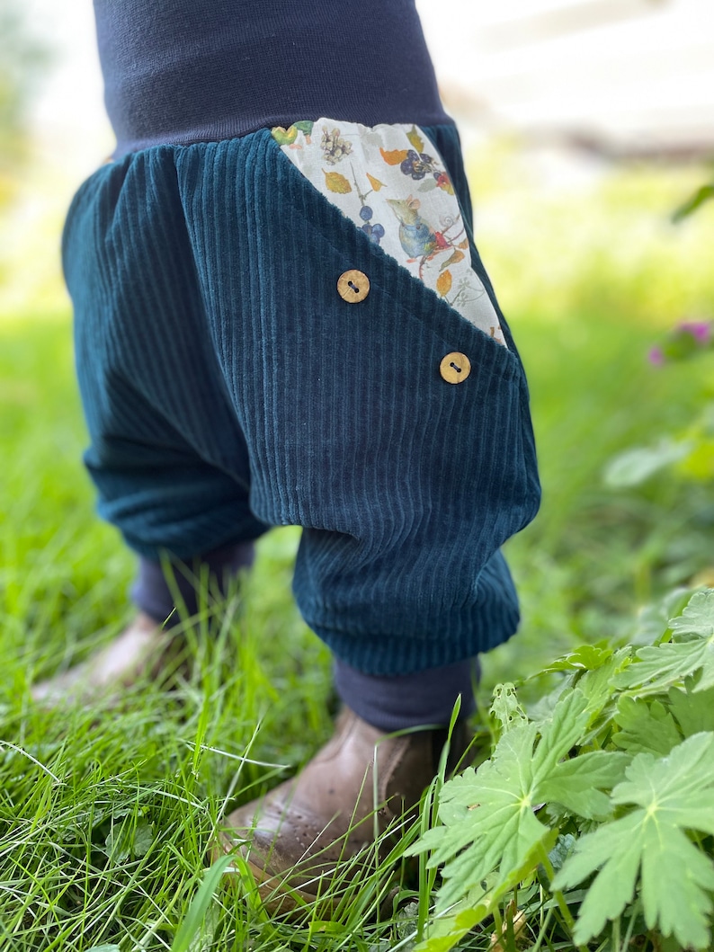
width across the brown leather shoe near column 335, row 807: 5.0 cm.
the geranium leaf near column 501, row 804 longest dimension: 9.4 cm.
